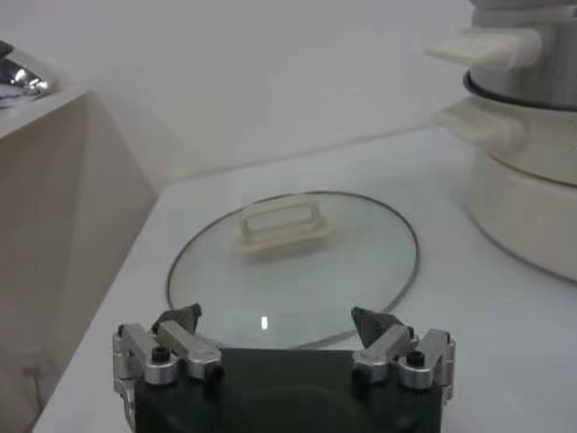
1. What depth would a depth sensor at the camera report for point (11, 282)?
approximately 83.7 centimeters
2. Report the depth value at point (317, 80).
approximately 64.8 centimeters
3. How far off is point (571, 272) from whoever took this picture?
approximately 32.1 centimeters
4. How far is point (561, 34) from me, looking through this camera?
approximately 25.5 centimeters
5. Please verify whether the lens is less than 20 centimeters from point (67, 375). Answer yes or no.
no
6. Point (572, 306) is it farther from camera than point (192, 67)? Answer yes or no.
no
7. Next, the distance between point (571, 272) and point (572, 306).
approximately 2.7 centimeters
